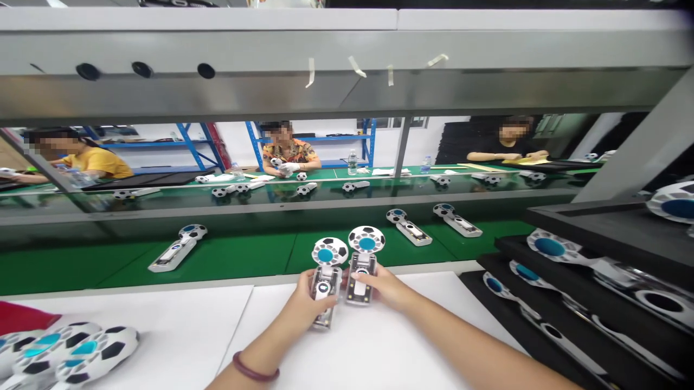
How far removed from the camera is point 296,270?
0.399m

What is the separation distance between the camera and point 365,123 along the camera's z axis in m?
3.285

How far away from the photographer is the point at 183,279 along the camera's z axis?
40.4cm

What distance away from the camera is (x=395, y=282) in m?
0.296

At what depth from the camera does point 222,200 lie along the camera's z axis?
877 millimetres

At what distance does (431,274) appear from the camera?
366mm

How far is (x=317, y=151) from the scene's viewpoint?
3.529 m
